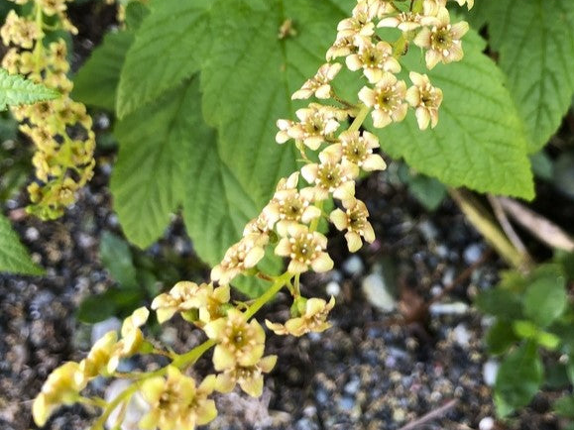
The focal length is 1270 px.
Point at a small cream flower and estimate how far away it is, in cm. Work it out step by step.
Position in the image: (306, 319)
Endpoints: (275, 332), (335, 303)
Size in pixels = √((335 − 275)² + (332 − 303)²) = 67 px
True size ≈ 1.2 cm
Distance = focal length × true size ÷ size in pixels = 1270 × 1.2 ÷ 67 = 22.7 cm
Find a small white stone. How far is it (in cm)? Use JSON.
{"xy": [127, 410], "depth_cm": 35.7}
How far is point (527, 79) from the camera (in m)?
0.33
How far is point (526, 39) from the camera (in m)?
0.33
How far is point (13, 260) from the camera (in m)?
0.24
